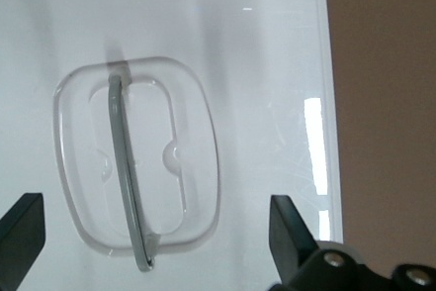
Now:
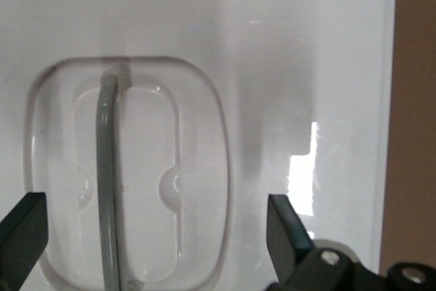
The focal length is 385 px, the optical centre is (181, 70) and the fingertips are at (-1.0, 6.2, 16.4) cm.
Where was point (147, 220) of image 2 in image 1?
[157, 185]
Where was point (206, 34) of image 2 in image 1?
[183, 36]
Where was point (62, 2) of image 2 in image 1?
[71, 24]
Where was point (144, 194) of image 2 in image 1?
[152, 165]
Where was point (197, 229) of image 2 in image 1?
[196, 188]
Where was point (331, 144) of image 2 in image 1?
[289, 108]
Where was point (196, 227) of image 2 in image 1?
[195, 186]
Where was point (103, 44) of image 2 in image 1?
[106, 52]
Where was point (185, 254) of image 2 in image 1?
[189, 209]
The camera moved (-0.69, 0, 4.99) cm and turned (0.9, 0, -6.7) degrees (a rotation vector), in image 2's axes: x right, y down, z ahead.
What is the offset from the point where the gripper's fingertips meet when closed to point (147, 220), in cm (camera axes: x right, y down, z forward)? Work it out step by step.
In image 1: (157, 185)
Lens distortion: small
Without the rotation = (157, 185) rotated by (-0.9, 0, 6.7) degrees = (143, 188)
Shift in y = 188 - 220 = -32 px
Pixels from centre = 188 - 70 = 118 px
Depth = (focal length * move down - pixels from centre * move ahead) / shift = (385 * 0 - 118 * 4.99) / (-32) = (0 - 588.82) / (-32) = -588.82 / (-32) = 18.4 cm
Right of the camera = (x - centre x) * depth / focal length = (147 - 181) * 18.4 / 385 = -1.6 cm
Down from the camera = (y - centre y) * depth / focal length = (220 - 70) * 18.4 / 385 = 7.2 cm
Offset = (right, down, depth) - fingertips = (-1.6, 7.2, 18.4) - (-1.0, 6.2, 16.4) = (-0.6, 1.0, 2.0) cm
Would the fingertips close on that exact spot? no
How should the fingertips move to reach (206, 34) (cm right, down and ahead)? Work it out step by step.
In image 1: (183, 36)
Lens distortion: small
Without the rotation = (183, 36) rotated by (-0.9, 0, 6.7) degrees = (187, 43)
Shift in x = 187 - 206 = -19 px
Pixels from centre = 187 - 181 = 6 px
Depth = (focal length * move right - pixels from centre * move ahead) / shift = (385 * (-0.69) - 6 * 4.99) / (-19) = (-265.65 - 29.94) / (-19) = -295.59 / (-19) = 15.6 cm
Right of the camera = (x - centre x) * depth / focal length = (206 - 181) * 15.6 / 385 = 1.0 cm
Down from the camera = (y - centre y) * depth / focal length = (34 - 70) * 15.6 / 385 = -1.5 cm
Offset = (right, down, depth) - fingertips = (1.0, -1.5, 15.6) - (-1.0, 6.2, 16.4) = (2.0, -7.7, -0.8) cm
Would the fingertips close on that exact spot? no
